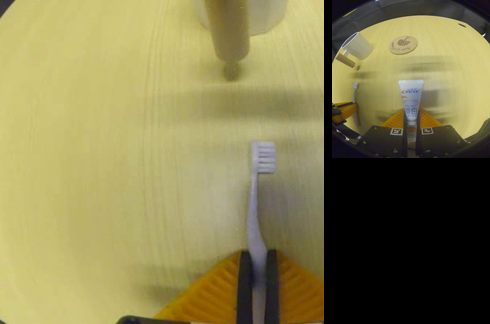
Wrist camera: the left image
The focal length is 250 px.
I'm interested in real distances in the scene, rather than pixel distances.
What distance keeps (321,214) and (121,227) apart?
0.409 ft

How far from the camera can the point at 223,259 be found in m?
0.125

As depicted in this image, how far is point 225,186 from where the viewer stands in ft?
0.456

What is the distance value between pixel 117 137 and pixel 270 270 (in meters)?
0.131

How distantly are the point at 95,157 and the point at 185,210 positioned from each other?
0.248 ft

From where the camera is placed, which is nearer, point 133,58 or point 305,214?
point 305,214

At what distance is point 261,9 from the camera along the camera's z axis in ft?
0.403

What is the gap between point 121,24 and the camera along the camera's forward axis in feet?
0.641

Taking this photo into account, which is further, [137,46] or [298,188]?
[137,46]

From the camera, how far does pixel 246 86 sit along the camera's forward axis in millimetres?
145

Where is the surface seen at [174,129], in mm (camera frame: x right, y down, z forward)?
(7, -23, 156)

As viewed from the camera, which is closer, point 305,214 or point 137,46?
point 305,214

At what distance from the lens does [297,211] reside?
12.2cm

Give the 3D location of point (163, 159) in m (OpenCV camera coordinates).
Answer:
(0.001, -0.002, 0.155)

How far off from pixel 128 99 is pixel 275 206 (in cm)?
12.8

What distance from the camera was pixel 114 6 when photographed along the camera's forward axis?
8.18 inches

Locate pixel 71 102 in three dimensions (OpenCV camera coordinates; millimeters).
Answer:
(-78, -53, 193)

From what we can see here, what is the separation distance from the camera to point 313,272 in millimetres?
113

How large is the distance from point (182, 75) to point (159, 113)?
0.110 feet

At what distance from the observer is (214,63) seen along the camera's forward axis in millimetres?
155

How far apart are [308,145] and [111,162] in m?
0.127
